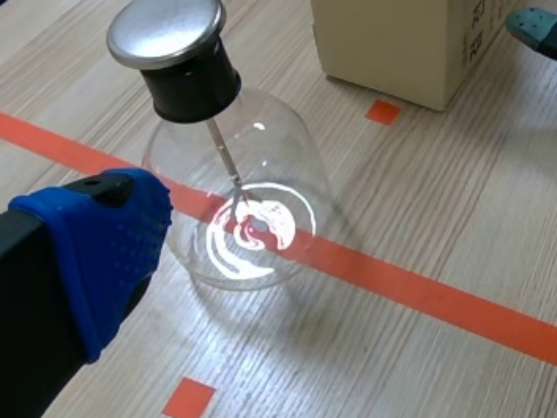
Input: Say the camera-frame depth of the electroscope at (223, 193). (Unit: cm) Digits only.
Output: 30.4
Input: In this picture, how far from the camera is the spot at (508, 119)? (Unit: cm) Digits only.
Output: 38.7
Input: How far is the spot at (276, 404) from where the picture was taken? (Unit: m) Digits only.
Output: 0.312
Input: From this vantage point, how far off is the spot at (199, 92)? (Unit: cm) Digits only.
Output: 26.8
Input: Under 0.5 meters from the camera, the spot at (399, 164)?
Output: Yes.
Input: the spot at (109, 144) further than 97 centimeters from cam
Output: No.
